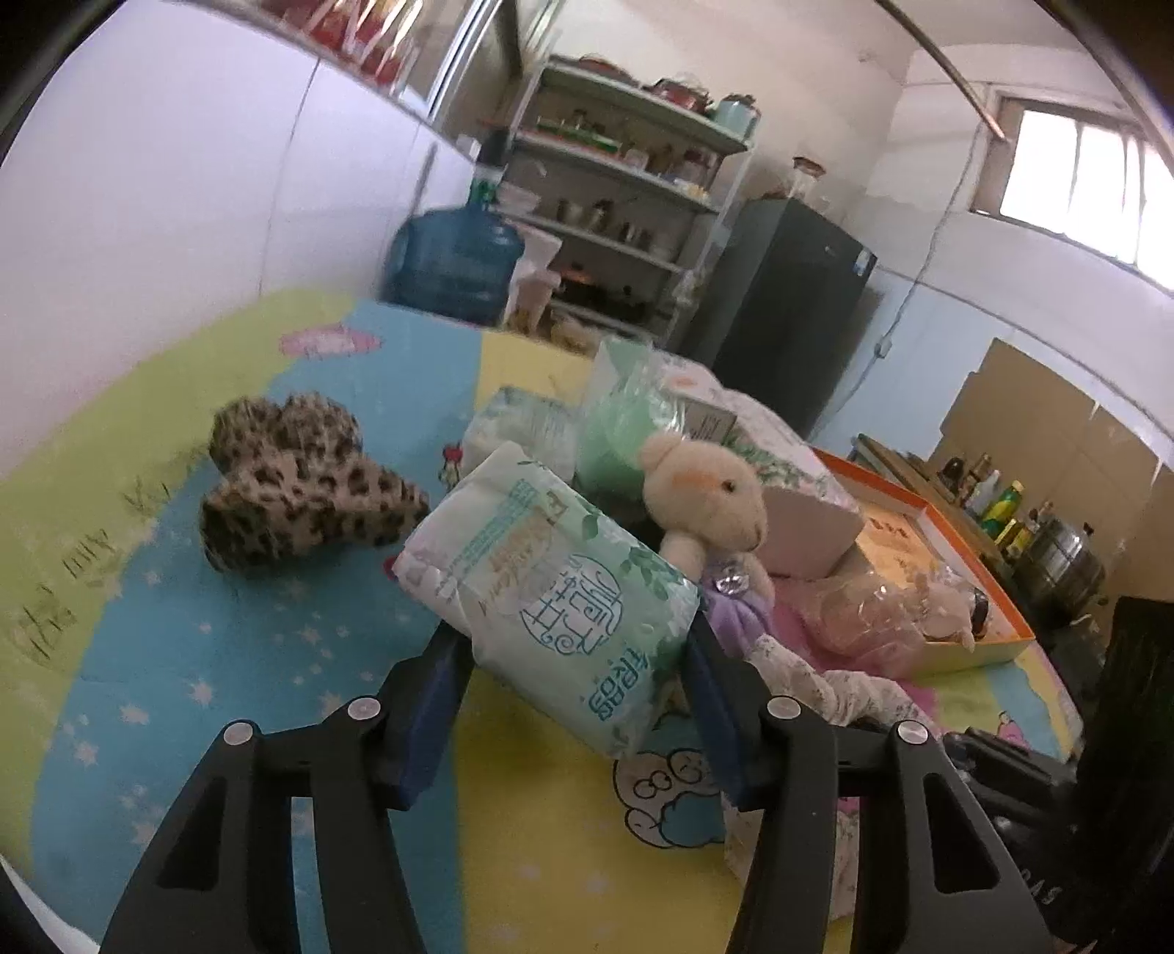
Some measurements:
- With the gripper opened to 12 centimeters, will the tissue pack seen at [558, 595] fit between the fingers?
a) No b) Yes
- b) Yes
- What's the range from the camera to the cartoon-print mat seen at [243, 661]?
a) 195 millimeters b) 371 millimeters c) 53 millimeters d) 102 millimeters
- d) 102 millimeters
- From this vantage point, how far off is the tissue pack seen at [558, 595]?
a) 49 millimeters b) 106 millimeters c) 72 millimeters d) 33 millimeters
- b) 106 millimeters
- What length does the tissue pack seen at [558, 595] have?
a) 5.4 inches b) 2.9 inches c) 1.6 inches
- b) 2.9 inches
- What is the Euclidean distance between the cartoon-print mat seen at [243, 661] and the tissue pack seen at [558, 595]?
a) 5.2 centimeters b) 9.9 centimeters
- b) 9.9 centimeters
